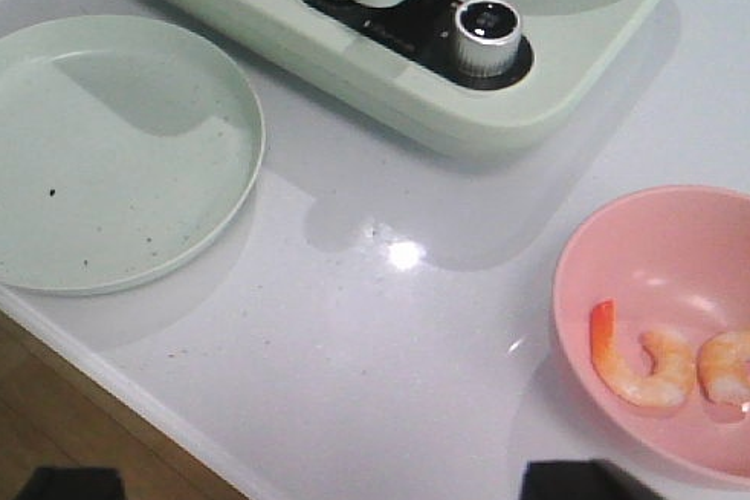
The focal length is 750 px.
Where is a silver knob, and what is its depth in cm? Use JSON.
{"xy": [486, 23], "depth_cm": 35.0}
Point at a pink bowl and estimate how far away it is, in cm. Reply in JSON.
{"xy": [700, 260], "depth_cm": 34.7}
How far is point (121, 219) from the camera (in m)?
0.385
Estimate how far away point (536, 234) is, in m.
0.389
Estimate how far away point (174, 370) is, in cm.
35.1
